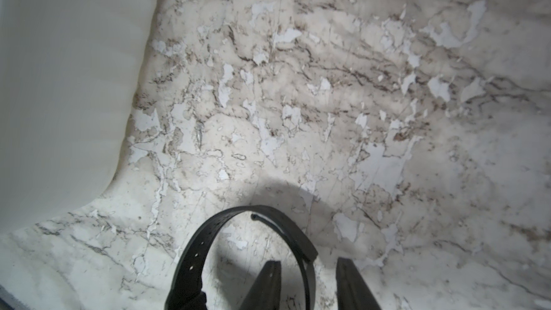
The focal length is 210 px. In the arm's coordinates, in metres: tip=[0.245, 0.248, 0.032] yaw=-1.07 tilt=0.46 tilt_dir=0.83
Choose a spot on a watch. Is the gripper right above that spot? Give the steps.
Watch: pixel (191, 260)
Going straight down, the gripper lands at: (303, 271)
Error right in the image ≈ -0.063 m
Error up in the image ≈ -0.004 m
Image right, in the arm's axes = (cos(yaw), sin(yaw)) = (cos(-1.07), sin(-1.07)) = (0.480, -0.877)
Image up, in the arm's axes = (-sin(yaw), cos(yaw)) = (0.877, 0.480)
Move = error right × image right + error up × image up = -0.063 × (0.480, -0.877) + (-0.004) × (0.877, 0.480) = (-0.034, 0.053) m
Target = tip + move = (0.245, 0.248) + (-0.034, 0.053) = (0.211, 0.301) m
Length of the move = √((-0.034)² + 0.053²) = 0.063 m
Lined up (within 0.02 m)? 0.063 ≥ 0.02, so no
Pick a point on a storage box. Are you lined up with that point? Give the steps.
Storage box: pixel (65, 81)
Going straight down, the gripper lands at: (303, 271)
Error right in the image ≈ -0.106 m
Error up in the image ≈ 0.080 m
Image right, in the arm's axes = (cos(yaw), sin(yaw)) = (cos(-1.07), sin(-1.07)) = (0.480, -0.877)
Image up, in the arm's axes = (-sin(yaw), cos(yaw)) = (0.877, 0.480)
Move = error right × image right + error up × image up = -0.106 × (0.480, -0.877) + 0.080 × (0.877, 0.480) = (0.019, 0.131) m
Target = tip + move = (0.245, 0.248) + (0.019, 0.131) = (0.264, 0.379) m
Length of the move = √(0.019² + 0.131²) = 0.132 m
Lined up (within 0.02 m)? 0.132 ≥ 0.02, so no
